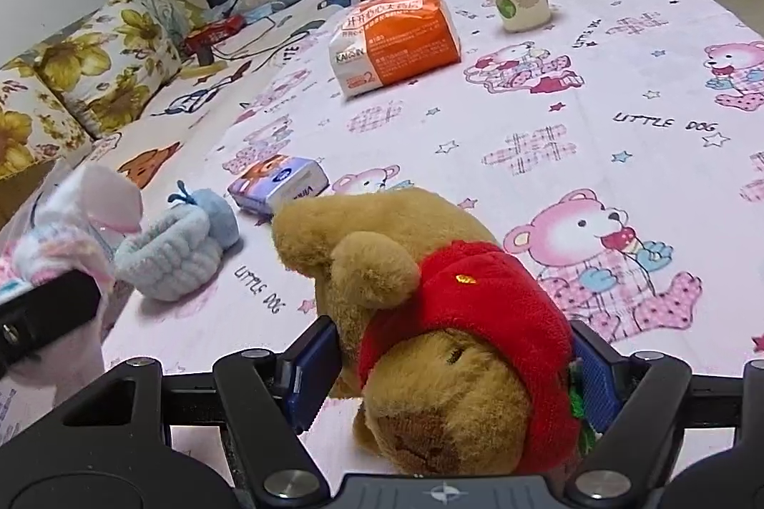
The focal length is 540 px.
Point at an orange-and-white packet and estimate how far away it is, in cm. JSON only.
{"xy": [394, 36], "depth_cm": 40.8}
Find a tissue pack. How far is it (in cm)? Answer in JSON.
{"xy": [279, 179], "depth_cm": 30.2}
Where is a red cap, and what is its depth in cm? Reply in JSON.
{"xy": [473, 289], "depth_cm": 10.6}
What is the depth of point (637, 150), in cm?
24.2
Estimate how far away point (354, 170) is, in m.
0.336
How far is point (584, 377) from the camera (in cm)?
10.6
